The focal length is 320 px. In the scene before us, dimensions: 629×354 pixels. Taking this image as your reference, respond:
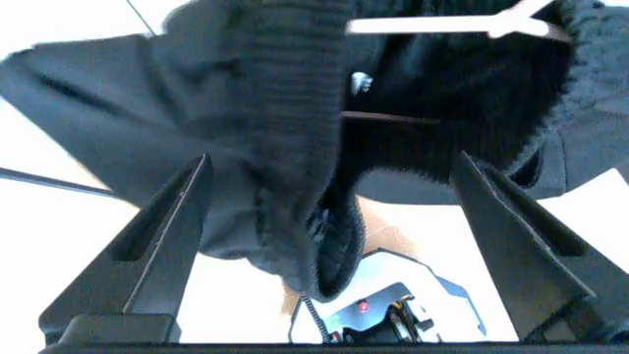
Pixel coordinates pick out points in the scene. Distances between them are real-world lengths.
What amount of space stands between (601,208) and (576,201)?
97 millimetres

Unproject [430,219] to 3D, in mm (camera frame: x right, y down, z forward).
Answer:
(451, 164, 1216)

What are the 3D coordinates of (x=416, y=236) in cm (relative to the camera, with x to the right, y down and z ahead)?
(38.6, 22.3, 119.0)

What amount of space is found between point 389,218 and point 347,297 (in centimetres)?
37.6

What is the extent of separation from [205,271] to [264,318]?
276 millimetres

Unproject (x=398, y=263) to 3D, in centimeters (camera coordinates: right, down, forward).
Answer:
(25.1, 25.2, 93.1)

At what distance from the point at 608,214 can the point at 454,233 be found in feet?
1.947

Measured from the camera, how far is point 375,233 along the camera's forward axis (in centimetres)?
117.9

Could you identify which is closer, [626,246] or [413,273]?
[413,273]

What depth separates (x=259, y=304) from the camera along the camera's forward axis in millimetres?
1151

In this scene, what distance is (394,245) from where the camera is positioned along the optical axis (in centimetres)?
117.2

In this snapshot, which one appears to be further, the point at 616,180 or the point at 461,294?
the point at 616,180

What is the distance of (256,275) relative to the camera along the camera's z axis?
1.170 metres

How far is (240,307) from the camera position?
114.9cm

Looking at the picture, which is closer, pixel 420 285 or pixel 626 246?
pixel 420 285

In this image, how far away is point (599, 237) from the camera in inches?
46.63

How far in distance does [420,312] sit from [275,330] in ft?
1.682

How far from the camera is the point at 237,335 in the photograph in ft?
3.679

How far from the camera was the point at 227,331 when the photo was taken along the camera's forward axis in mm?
1128

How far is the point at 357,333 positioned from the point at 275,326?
0.357 meters

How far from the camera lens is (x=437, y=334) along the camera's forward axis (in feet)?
2.953
